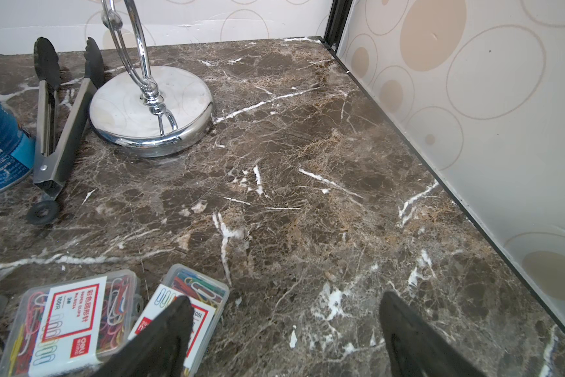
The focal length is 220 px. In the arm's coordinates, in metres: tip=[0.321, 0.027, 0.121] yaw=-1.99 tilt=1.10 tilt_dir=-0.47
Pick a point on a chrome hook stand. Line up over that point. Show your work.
Chrome hook stand: at (121, 117)
Where the gripper would land: (273, 329)
Offset right in the picture ≈ -0.188 m
Offset up in the picture ≈ 0.190 m
Picture right, in the arm's axes = (cos(yaw), sin(yaw)) = (cos(-1.99), sin(-1.99)) = (-0.407, -0.913)
Picture up, in the arm's axes = (-sin(yaw), cos(yaw)) = (0.913, -0.407)
Move = offset right × picture right + offset up × picture up = -0.188 × (-0.407, -0.913) + 0.190 × (0.913, -0.407) = (0.250, 0.094) m
Target = tip + move = (0.321, 0.027) + (0.250, 0.094) = (0.571, 0.121) m
Distance to move = √(0.250² + 0.094²) = 0.267 m
Lined up already (within 0.02 m)? 0.267 ≥ 0.02, so no
